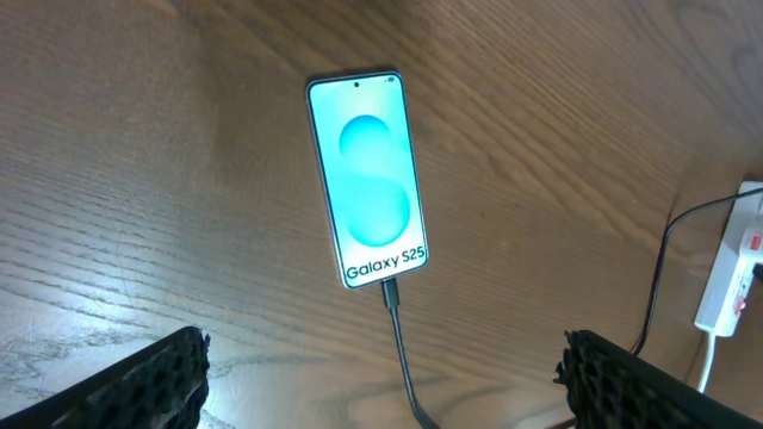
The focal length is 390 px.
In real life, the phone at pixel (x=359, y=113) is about 14.5 cm long.
